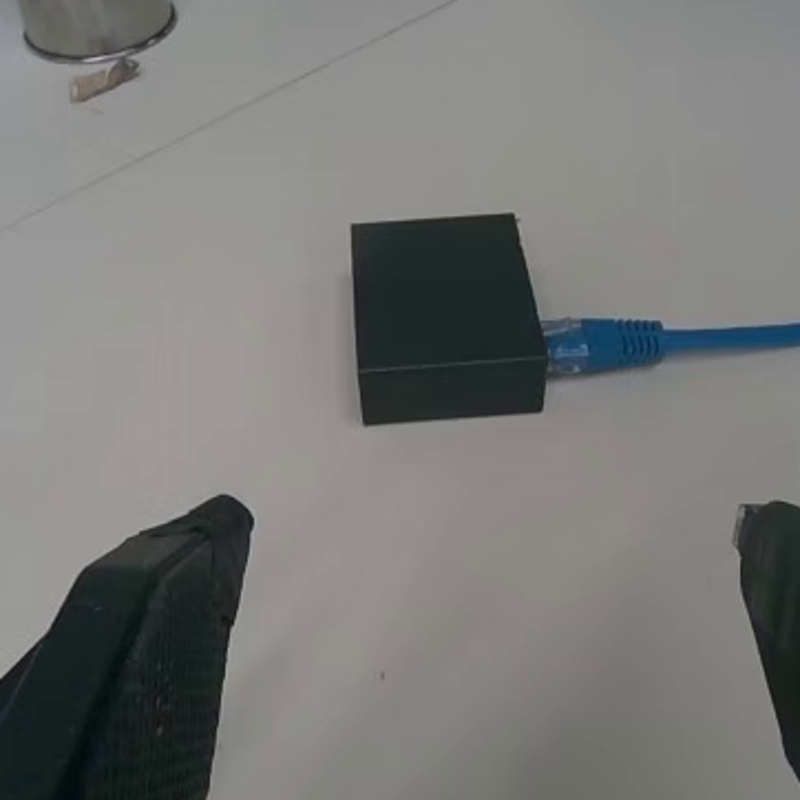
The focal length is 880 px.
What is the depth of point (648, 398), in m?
0.224
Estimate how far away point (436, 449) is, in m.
0.218
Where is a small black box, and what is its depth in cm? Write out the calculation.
Position in the image: (449, 337)
Edges: (356, 325), (535, 312)
Size in the image = √((535 - 356)² + (325 - 312)²) = 179 px
Real size ≈ 4.4 cm
Depth = focal length × real size / size in the image = 880 × 4.4 / 179 = 21.6 cm
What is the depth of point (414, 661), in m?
0.179
